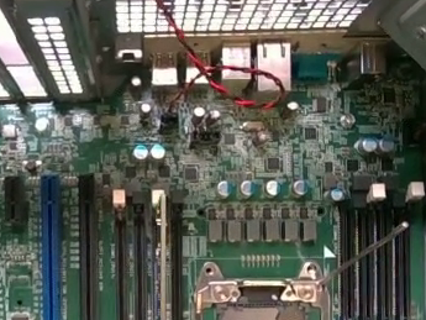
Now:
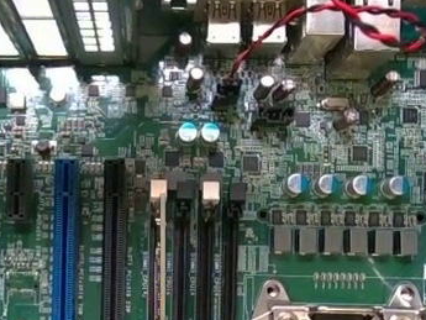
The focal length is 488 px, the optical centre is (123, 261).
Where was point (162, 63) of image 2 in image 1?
[121, 98]
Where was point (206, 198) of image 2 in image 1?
[155, 202]
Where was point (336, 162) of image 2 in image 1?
[255, 170]
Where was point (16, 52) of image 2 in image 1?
[7, 94]
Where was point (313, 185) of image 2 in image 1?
[238, 189]
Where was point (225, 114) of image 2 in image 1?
[170, 136]
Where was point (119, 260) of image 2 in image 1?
[92, 250]
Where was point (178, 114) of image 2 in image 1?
[134, 137]
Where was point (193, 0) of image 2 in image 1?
[139, 55]
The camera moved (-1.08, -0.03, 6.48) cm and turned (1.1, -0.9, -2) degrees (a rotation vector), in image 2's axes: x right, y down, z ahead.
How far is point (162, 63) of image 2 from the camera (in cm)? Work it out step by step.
Match in image 1: (121, 98)
Lens distortion: small
With the camera's turn undone = (121, 98) rotated by (-1.1, 0.9, 2) degrees = (134, 108)
Parallax in y = 108 − 63 = 45 px
Pixels from centre = 108 − 261 = -153 px
Depth = (focal length × move down − pixels from centre × move ahead) / parallax = (488 × (-0.03) − (-153) × 6.48) / 45 = (-14.64 − (-991.44)) / 45 = 976.8 / 45 = 21.7 cm
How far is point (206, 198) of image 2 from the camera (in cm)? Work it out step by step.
Match in image 1: (155, 202)
Lens distortion: small
With the camera's turn undone = (155, 202) rotated by (-1.1, 0.9, 2) degrees = (165, 213)
Parallax in x = 165 − 206 = -41 px
Pixels from centre = 165 − 123 = 42 px
Depth = (focal length × move right − pixels from centre × move ahead) / parallax = (488 × (-1.08) − 42 × 6.48) / (-41) = (-527.04 − 272.16) / (-41) = -799.2 / (-41) = 19.5 cm
